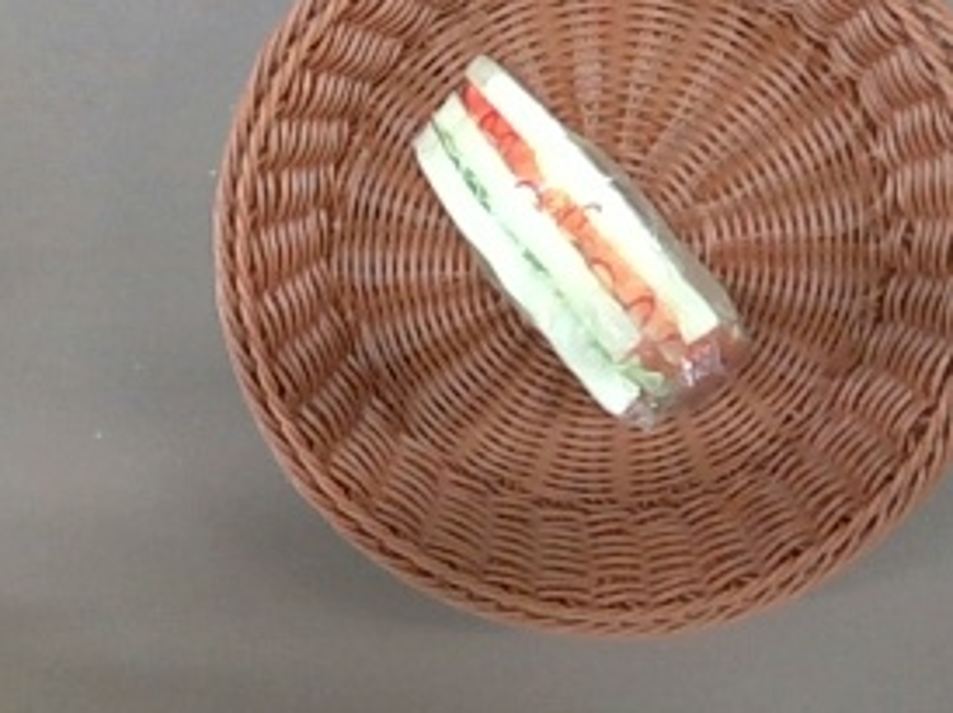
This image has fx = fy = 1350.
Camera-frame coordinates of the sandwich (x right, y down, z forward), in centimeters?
(2.3, -5.3, 45.1)
